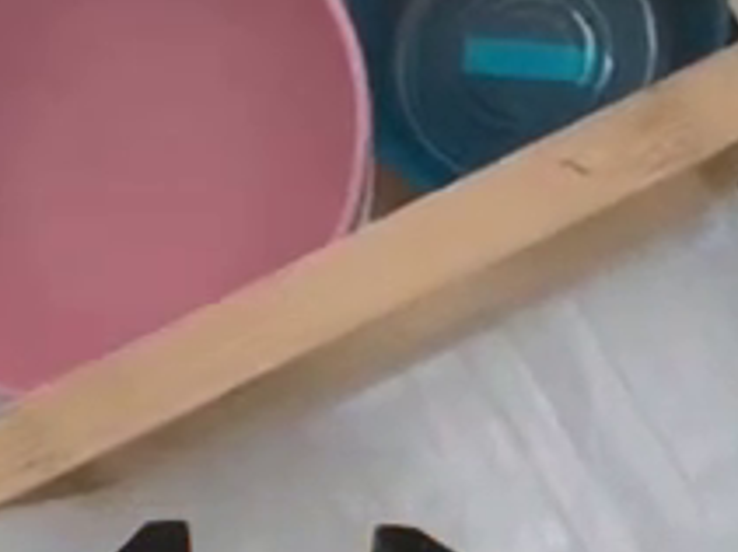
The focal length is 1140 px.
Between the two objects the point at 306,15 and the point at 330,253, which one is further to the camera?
the point at 306,15

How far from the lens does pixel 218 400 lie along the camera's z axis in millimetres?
259

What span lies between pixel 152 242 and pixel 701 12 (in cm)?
19.1

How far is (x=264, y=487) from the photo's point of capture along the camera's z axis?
1.384ft

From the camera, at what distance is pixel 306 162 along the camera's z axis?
1.028 ft

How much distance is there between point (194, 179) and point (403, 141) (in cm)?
10.2

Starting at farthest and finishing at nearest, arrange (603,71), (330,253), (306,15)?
(603,71) → (306,15) → (330,253)

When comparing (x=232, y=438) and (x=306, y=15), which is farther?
(x=232, y=438)

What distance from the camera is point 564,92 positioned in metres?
0.422

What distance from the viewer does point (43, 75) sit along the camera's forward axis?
0.334 m

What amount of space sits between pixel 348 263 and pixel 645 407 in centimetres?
20.7

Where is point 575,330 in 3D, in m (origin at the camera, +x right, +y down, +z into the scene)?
(0.073, 0.021, 0.434)

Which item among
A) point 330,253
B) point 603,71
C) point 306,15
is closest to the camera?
point 330,253

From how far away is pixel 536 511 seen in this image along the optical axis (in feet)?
1.391

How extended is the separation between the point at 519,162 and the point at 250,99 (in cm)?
9.1

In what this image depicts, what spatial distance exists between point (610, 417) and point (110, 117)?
21.4 cm

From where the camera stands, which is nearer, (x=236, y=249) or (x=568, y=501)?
(x=236, y=249)

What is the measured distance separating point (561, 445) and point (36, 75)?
228mm

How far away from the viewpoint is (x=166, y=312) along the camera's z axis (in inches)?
12.45

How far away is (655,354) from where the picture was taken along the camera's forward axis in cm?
43.4

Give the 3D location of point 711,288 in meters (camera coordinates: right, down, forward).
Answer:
(0.121, 0.006, 0.438)

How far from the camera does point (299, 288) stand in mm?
258

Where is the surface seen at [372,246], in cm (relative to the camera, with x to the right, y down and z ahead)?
(0.0, -0.6, 26.1)
